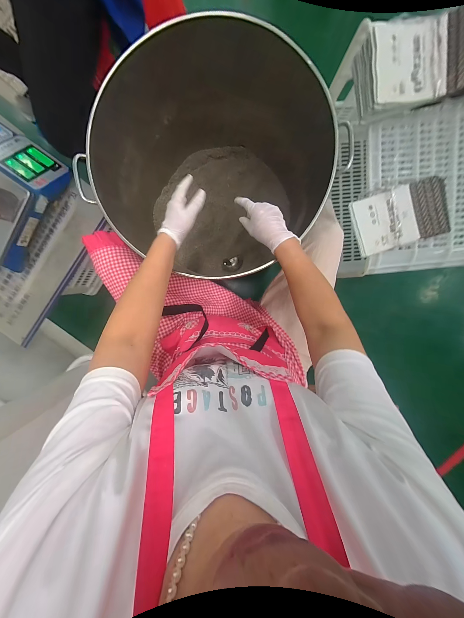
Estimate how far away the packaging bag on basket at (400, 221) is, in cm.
53.4
